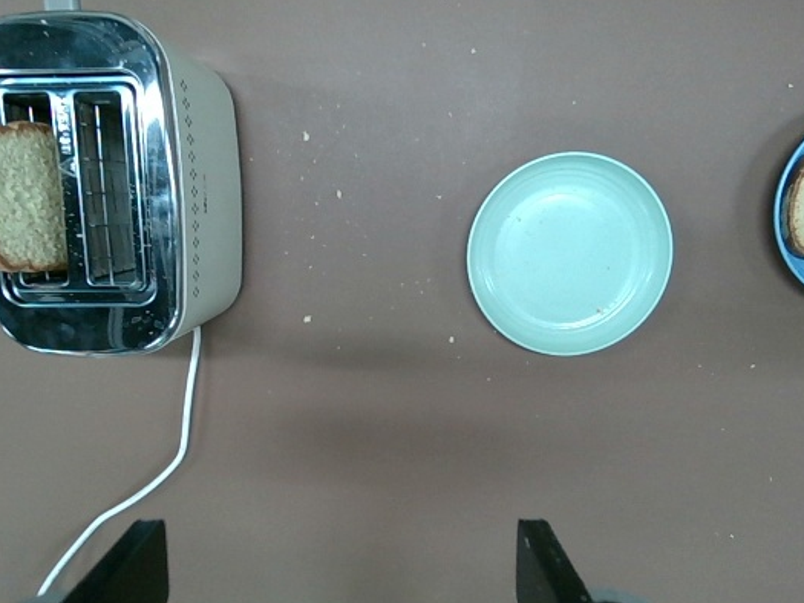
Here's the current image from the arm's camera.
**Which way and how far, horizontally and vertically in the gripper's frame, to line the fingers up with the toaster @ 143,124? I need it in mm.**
To line the gripper up with the toaster @ 143,124 in its own frame, it should move 160 millimeters left and 170 millimeters up.

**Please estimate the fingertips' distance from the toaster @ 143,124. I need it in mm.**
358 millimeters away.

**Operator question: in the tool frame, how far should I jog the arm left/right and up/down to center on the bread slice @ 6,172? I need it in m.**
Move the gripper 0.249 meters left and 0.134 meters up.

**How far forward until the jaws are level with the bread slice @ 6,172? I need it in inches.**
Roughly 10.0 inches.

